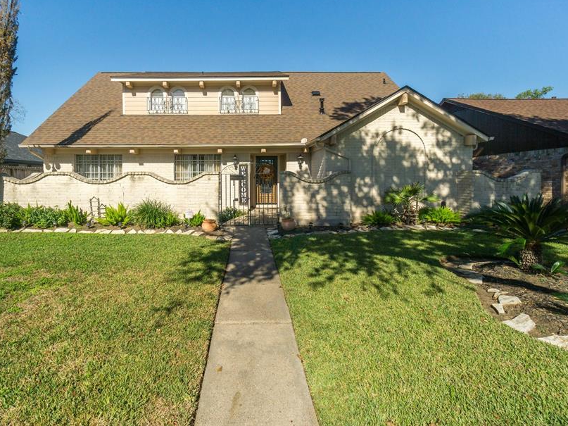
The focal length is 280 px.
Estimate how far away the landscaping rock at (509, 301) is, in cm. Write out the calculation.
Endpoints: (497, 300), (520, 300)
True size ≈ 33.9 cm
Size in the image = 520 - 497 = 23 px
Depth = focal length × true size / size in the image = 280 × 33.9 / 23 = 412.7 cm
